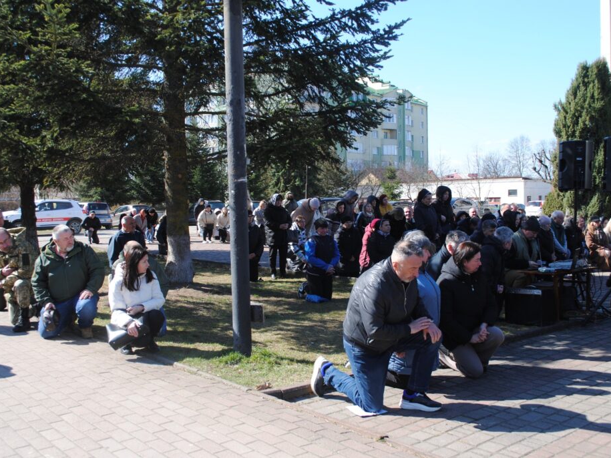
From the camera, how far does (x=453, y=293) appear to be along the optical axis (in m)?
6.18

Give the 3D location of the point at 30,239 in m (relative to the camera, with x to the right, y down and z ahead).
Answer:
(-7.48, 0.28, 15.10)

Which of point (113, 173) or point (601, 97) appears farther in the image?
point (601, 97)

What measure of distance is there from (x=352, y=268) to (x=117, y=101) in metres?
5.54

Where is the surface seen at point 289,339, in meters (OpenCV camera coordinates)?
(-0.22, 1.55, 7.83)

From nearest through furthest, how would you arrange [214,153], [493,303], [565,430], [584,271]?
[565,430] < [493,303] < [584,271] < [214,153]

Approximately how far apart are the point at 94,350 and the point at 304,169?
203 inches

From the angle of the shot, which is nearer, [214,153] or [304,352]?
[304,352]

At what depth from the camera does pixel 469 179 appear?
59.7m

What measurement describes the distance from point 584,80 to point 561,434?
92.1 feet

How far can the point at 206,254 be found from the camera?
726 inches

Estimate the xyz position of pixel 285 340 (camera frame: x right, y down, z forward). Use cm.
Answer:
(-28, 155, 780)

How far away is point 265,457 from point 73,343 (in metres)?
4.36

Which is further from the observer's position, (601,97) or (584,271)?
(601,97)

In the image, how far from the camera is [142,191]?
115 ft

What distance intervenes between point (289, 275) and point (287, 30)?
5.62 meters

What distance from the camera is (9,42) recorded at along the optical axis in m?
8.03

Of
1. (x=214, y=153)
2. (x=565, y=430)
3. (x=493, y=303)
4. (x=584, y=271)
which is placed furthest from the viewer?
(x=214, y=153)

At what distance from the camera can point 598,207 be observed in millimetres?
27169

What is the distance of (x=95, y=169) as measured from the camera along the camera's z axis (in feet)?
34.9

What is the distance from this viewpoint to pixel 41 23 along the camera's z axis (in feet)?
28.7

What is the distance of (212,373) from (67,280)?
2.84 m

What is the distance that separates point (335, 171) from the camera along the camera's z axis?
13443mm
